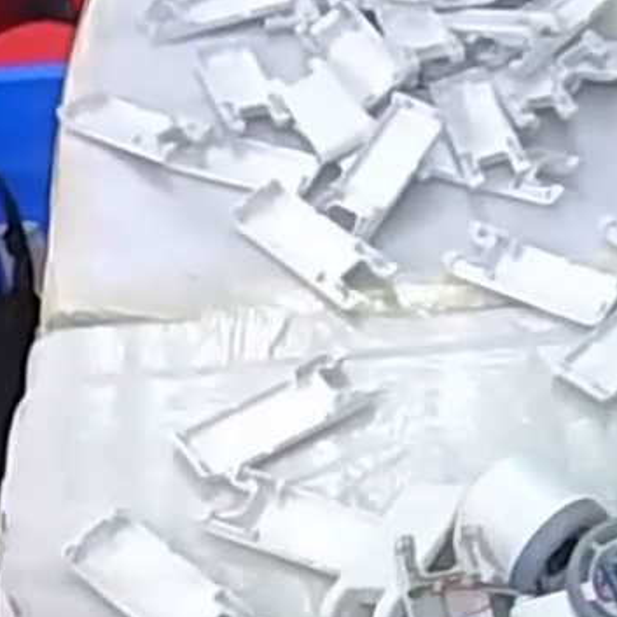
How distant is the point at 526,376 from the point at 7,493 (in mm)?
278

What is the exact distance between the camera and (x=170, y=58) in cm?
94.7

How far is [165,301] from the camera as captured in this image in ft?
2.55

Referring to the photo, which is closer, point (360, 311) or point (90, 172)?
point (360, 311)

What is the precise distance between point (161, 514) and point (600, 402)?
237mm

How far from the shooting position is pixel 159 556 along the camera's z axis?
0.65m

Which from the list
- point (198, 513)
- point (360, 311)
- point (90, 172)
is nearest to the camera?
point (198, 513)

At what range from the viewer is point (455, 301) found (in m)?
0.77

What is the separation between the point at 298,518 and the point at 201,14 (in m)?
0.44

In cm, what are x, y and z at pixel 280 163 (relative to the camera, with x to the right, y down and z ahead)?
(-1.6, -9.0, 85.8)

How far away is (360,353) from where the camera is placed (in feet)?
2.43

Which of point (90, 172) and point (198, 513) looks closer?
point (198, 513)

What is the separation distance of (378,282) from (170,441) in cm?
15.9

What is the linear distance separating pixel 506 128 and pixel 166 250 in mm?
225

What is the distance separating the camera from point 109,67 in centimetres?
96.0

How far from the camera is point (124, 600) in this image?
633 mm

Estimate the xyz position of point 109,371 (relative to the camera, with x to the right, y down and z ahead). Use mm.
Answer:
(-109, 36, 750)

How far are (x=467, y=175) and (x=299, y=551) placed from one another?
287 millimetres

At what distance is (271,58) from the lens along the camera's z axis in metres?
0.94

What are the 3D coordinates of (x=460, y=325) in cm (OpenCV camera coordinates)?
(8.6, 1.0, 75.3)

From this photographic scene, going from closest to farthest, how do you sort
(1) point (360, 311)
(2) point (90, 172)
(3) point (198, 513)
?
1. (3) point (198, 513)
2. (1) point (360, 311)
3. (2) point (90, 172)

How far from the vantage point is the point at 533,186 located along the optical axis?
0.82 metres

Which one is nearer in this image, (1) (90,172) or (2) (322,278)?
(2) (322,278)
